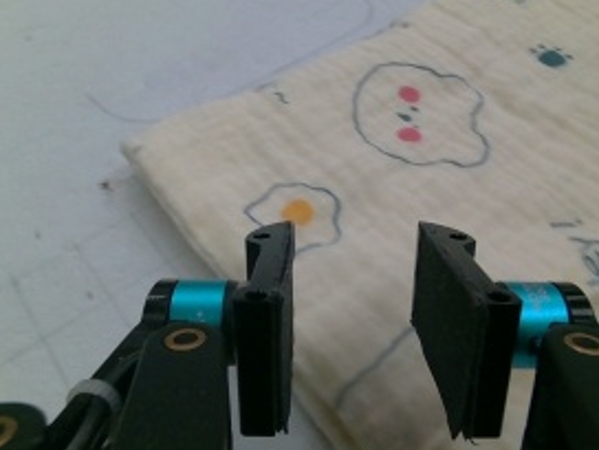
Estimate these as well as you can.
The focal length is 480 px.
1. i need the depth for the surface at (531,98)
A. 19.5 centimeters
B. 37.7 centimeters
A. 19.5 centimeters
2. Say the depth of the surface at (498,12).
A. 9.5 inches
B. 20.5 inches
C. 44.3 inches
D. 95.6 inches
A. 9.5 inches
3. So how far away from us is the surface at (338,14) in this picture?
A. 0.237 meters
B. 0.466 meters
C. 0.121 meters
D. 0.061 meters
A. 0.237 meters
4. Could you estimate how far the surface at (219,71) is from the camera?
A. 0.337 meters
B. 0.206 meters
B. 0.206 meters
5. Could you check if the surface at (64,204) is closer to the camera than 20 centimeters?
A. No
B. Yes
B. Yes
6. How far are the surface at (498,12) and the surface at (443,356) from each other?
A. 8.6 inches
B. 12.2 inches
A. 8.6 inches
